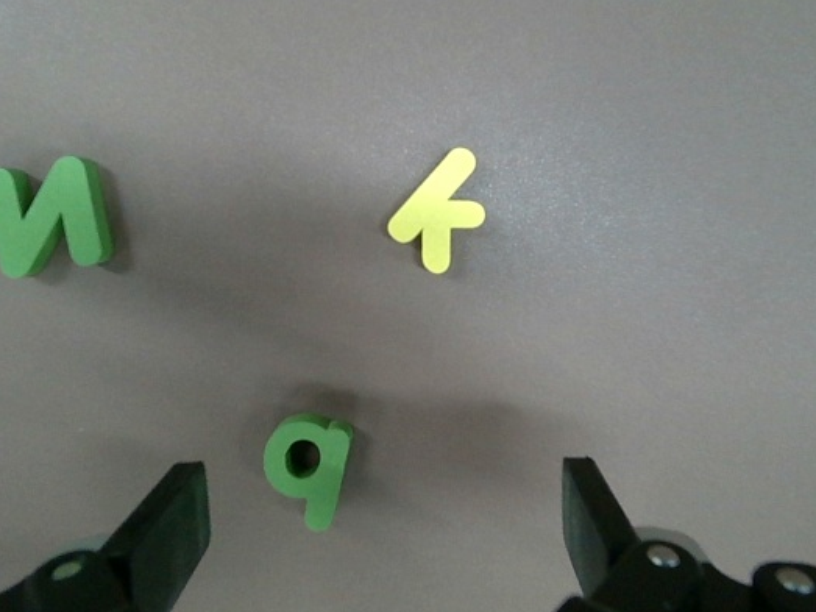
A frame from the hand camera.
How far must the arm move sideways so the gripper is aligned with the small green letter @ (306, 451)?
1: right by 26 mm 2: left by 26 mm
2
How far in the gripper's pointing direction does the green n-shaped letter @ (28, 224) lie beyond the fingertips?
1: 27 mm 2: 102 mm 3: 52 mm 4: 14 mm
4
Would you need to slide right to line up with the green n-shaped letter @ (28, 224)?
1: Yes 2: No
2
how far forward must the claw go to be level with the small green letter @ (306, 451)
1: 22 mm 2: 10 mm 3: 5 mm
1
From the wrist camera's point of view, how high or low is the green n-shaped letter @ (28, 224) relative to the gripper's aim?
1: up by 66 mm 2: down by 66 mm
1
